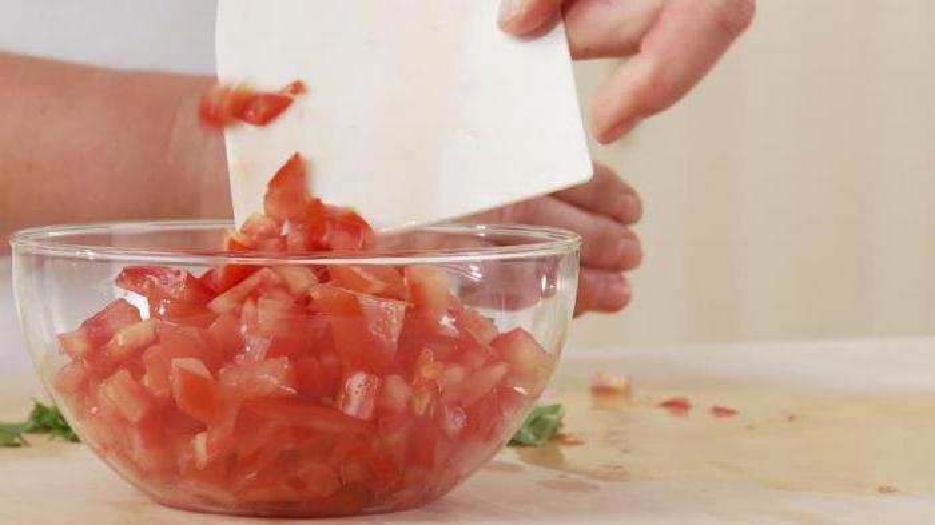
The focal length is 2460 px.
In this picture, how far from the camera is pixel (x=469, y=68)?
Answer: approximately 98.2 cm
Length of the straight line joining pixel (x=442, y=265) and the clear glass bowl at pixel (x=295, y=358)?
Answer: approximately 6.7 cm
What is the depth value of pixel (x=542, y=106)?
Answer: approximately 96.2 cm
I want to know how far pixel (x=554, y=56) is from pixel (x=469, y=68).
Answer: approximately 3.6 cm
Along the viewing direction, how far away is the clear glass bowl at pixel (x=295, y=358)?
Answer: approximately 89.5 cm
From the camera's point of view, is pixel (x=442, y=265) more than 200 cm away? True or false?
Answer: false
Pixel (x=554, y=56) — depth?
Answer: approximately 96.8 cm
